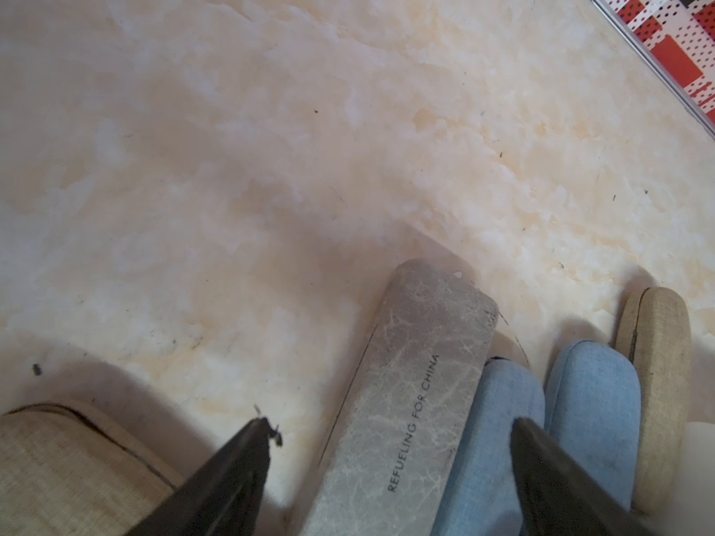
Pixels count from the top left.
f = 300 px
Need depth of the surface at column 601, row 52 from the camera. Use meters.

About 0.274 meters.

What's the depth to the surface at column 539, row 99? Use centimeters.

About 24.6 centimeters.

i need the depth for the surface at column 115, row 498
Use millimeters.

About 126 millimeters.

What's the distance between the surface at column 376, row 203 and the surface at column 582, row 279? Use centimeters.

About 18.6 centimeters.

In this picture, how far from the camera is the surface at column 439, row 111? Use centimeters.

About 21.9 centimeters.

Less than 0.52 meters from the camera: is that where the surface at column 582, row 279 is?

Yep.

